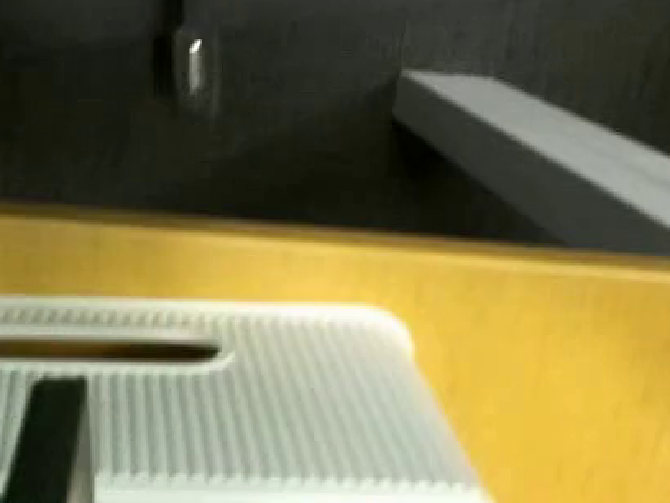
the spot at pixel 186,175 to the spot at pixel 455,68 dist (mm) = 304
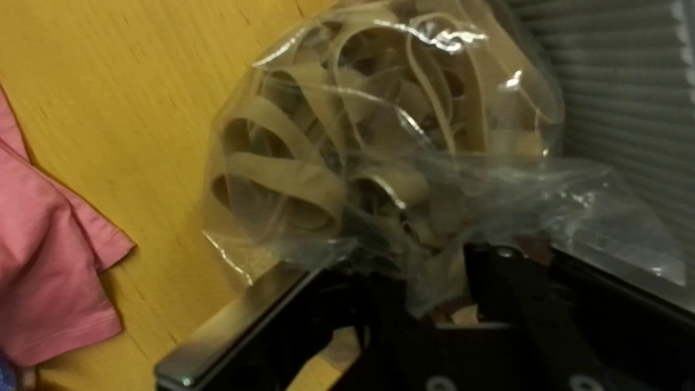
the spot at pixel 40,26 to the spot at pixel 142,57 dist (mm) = 62
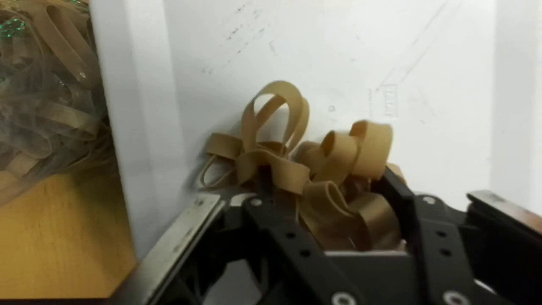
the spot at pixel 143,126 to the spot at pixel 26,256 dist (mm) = 335
